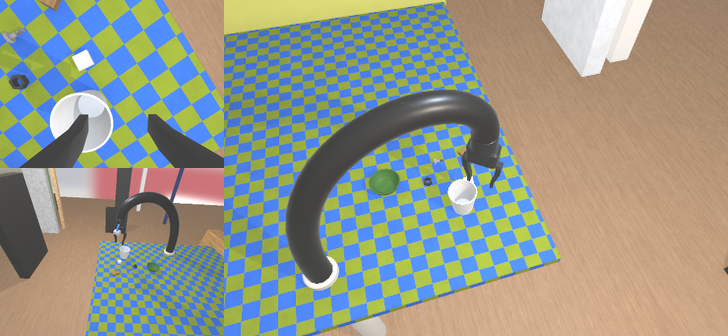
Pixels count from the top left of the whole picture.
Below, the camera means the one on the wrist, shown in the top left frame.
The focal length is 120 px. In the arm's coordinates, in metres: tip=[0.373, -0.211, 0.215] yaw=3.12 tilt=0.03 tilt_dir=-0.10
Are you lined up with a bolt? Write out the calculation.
Bolt: pixel (12, 36)
Where the gripper would land: (114, 93)
Error right in the image ~ -0.181 m
Error up in the image ~ 0.104 m
Image right, in the arm's axes = (cos(yaw), sin(yaw)) = (cos(3.12), sin(3.12)) = (-1.000, 0.022)
Image up, in the arm's axes = (-sin(yaw), cos(yaw)) = (-0.022, -1.000)
Move = error right * image right + error up * image up = -0.181 * (-1.000, 0.022) + 0.104 * (-0.022, -1.000) = (0.179, -0.108) m
Goal = tip + move = (0.373, -0.211) + (0.179, -0.108) = (0.552, -0.319) m
Distance to move = sqrt(0.179**2 + (-0.108)**2) = 0.209 m
Lined up (within 0.02 m)? 0.209 >= 0.02, so no
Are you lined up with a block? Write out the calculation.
Block: pixel (83, 60)
Where the gripper would land: (114, 93)
Error right in the image ~ -0.057 m
Error up in the image ~ 0.064 m
Image right, in the arm's axes = (cos(yaw), sin(yaw)) = (cos(3.12), sin(3.12)) = (-1.000, 0.022)
Image up, in the arm's axes = (-sin(yaw), cos(yaw)) = (-0.022, -1.000)
Move = error right * image right + error up * image up = -0.057 * (-1.000, 0.022) + 0.064 * (-0.022, -1.000) = (0.056, -0.065) m
Goal = tip + move = (0.373, -0.211) + (0.056, -0.065) = (0.429, -0.276) m
Distance to move = sqrt(0.056**2 + (-0.065)**2) = 0.086 m
Lined up (within 0.02 m)? 0.086 >= 0.02, so no
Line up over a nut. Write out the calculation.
Nut: pixel (15, 82)
Where the gripper would land: (114, 93)
Error right in the image ~ -0.189 m
Error up in the image ~ 0.021 m
Image right, in the arm's axes = (cos(yaw), sin(yaw)) = (cos(3.12), sin(3.12)) = (-1.000, 0.022)
Image up, in the arm's axes = (-sin(yaw), cos(yaw)) = (-0.022, -1.000)
Move = error right * image right + error up * image up = -0.189 * (-1.000, 0.022) + 0.021 * (-0.022, -1.000) = (0.189, -0.025) m
Goal = tip + move = (0.373, -0.211) + (0.189, -0.025) = (0.562, -0.236) m
Distance to move = sqrt(0.189**2 + (-0.025)**2) = 0.191 m
Lined up before the move (within 0.02 m)? 0.191 >= 0.02, so no
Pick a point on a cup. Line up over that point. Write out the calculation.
Cup: pixel (84, 106)
Where the gripper would land: (114, 93)
Error right in the image ~ -0.060 m
Error up in the image ~ -0.025 m
Image right, in the arm's axes = (cos(yaw), sin(yaw)) = (cos(3.12), sin(3.12)) = (-1.000, 0.022)
Image up, in the arm's axes = (-sin(yaw), cos(yaw)) = (-0.022, -1.000)
Move = error right * image right + error up * image up = -0.060 * (-1.000, 0.022) + (-0.025) * (-0.022, -1.000) = (0.061, 0.024) m
Goal = tip + move = (0.373, -0.211) + (0.061, 0.024) = (0.434, -0.187) m
Distance to move = sqrt(0.061**2 + 0.024**2) = 0.066 m
Lined up before the move (within 0.02 m)? 0.066 >= 0.02, so no
